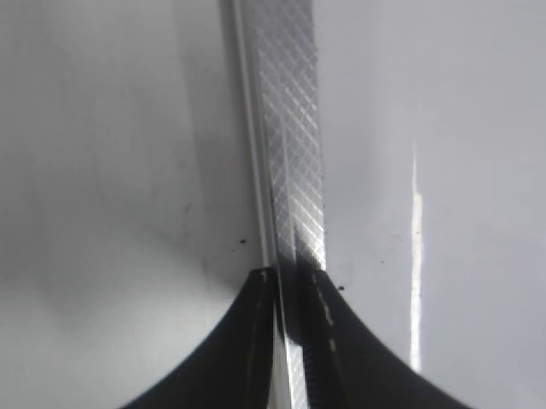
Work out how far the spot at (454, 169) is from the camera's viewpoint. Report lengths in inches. 5.0 in.
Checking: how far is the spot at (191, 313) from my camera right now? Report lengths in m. 0.120 m.
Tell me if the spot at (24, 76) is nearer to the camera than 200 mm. Yes.
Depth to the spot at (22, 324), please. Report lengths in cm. 10.9 cm.
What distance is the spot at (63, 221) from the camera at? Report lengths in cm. 10.5 cm.
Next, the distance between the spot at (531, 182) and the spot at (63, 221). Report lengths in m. 0.141 m.
